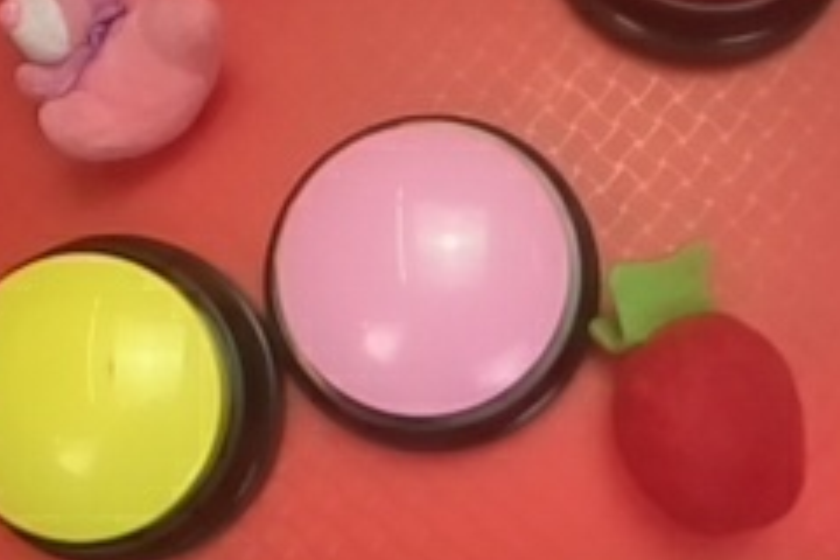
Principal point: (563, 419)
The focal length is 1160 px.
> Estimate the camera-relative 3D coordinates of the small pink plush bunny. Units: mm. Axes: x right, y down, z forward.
[-117, -101, 286]
